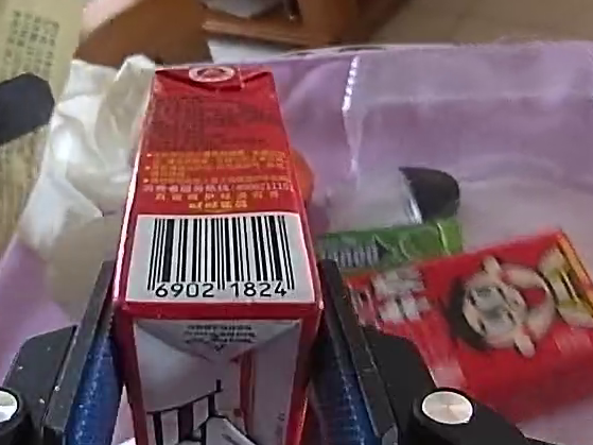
### If the camera fired its flash, would the green packet at x=362, y=250 catch less of that light than the barcode?
[A] no
[B] yes
B

### Tracing a straight line with your finger from the barcode toward the green packet at x=362, y=250, do you move right or left?
[A] left
[B] right
B

### If a detector's box for the green packet at x=362, y=250 landed squarely on the barcode, is the box displaced to the right or left of where it belongs?
[A] right
[B] left
B

